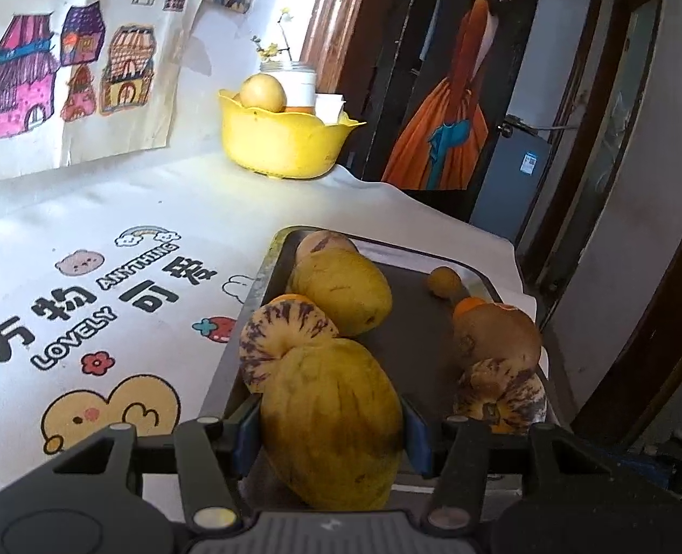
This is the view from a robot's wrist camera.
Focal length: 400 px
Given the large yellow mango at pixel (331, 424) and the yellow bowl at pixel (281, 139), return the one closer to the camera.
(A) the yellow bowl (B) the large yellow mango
(B)
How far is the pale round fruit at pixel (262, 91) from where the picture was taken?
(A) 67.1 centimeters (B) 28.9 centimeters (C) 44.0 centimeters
(C)
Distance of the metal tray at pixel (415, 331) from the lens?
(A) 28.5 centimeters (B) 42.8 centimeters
(A)
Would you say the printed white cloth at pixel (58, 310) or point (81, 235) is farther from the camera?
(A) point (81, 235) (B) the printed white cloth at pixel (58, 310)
(A)
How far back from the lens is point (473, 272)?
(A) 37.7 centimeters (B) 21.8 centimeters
(A)
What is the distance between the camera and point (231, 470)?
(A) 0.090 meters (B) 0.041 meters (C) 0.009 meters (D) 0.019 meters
(A)
